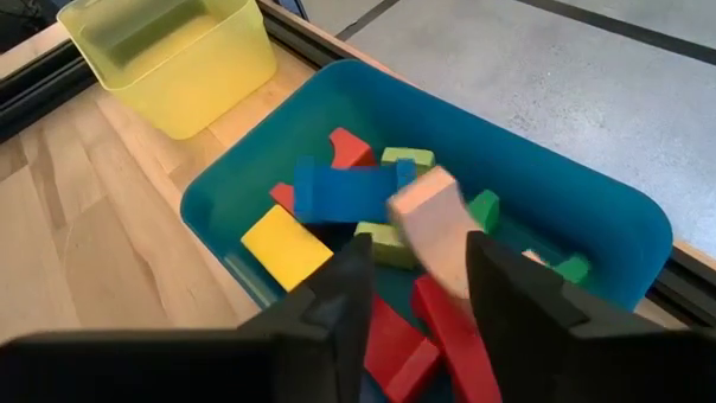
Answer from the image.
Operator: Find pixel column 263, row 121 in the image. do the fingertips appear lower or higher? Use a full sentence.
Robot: In the image, the fingertips appear lower than pixel column 263, row 121.
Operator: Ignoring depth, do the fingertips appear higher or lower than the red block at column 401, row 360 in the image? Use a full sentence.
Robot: In the image, the fingertips appear higher than the red block at column 401, row 360.
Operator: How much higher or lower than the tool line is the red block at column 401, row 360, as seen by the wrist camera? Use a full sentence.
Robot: Viewed through the wrist-mounted camera, the red block at column 401, row 360 is displaced vertically from the gripper's boresight by 7.3 cm down.
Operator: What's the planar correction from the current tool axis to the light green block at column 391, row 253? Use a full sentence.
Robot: The alignment correction needed for the light green block at column 391, row 253 in the tool frame is 0.4 cm left and 4.6 cm down.
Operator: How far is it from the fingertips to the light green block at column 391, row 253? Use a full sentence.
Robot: The light green block at column 391, row 253 lies roughly 9.2 cm from the fingertips.
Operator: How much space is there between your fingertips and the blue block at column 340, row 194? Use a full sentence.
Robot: The gap between the jaw tips and the blue block at column 340, row 194 is about 10.2 cm.
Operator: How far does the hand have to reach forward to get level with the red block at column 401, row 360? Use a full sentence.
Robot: The along-axis distance from the fingertips to the red block at column 401, row 360 works out to 3.4 cm.
